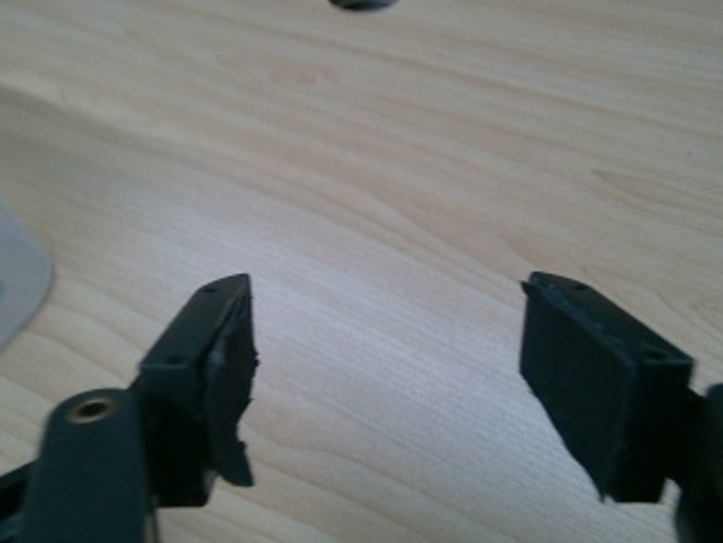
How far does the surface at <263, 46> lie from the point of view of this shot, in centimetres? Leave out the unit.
29.6
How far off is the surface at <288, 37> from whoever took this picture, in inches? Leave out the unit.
11.8
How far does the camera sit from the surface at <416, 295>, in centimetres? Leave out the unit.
19.3
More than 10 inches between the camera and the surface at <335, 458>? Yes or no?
No
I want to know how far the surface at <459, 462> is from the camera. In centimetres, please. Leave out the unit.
15.7
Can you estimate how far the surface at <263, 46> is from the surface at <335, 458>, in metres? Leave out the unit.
0.246
